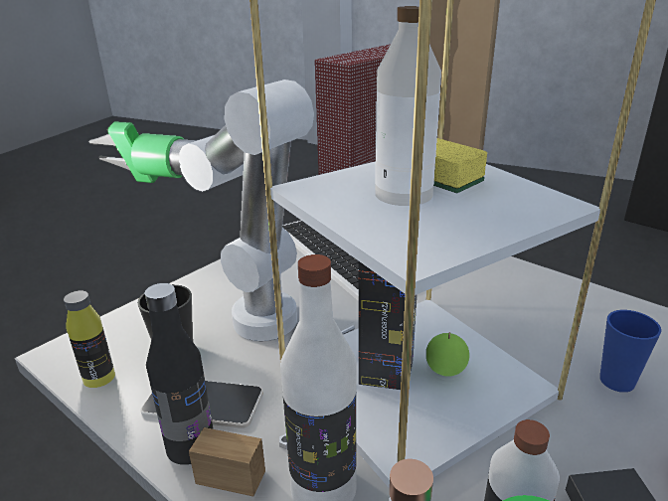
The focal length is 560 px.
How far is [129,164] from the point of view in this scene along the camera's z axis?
3.320 feet

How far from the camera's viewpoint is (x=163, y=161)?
0.949 m

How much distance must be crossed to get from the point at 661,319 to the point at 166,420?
795 mm

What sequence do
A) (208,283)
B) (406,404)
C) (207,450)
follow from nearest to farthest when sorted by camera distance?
(406,404), (207,450), (208,283)

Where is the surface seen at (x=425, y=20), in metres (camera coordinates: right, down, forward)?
(0.064, -0.160, 0.384)

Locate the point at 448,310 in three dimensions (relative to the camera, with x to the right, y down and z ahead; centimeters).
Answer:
(19.9, 10.4, 95.4)

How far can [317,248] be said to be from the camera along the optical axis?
44.46 inches

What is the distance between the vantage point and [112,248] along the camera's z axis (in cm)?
247.7

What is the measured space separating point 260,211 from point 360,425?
32.1cm

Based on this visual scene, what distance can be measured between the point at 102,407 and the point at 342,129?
1502 mm

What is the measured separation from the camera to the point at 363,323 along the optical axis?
725 mm

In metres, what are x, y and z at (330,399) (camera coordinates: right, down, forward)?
(-0.003, 0.143, 0.535)

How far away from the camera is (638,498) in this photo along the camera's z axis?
0.589 metres

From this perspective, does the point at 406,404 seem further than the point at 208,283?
No

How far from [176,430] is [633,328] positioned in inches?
24.70

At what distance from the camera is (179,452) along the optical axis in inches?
26.54

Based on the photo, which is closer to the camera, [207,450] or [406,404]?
[406,404]

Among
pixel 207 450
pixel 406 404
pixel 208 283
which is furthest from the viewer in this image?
pixel 208 283

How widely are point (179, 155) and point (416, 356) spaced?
1.659 feet

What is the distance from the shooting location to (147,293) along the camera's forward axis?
1.951ft

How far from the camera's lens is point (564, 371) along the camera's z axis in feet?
2.413

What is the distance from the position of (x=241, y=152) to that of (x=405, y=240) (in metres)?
0.343
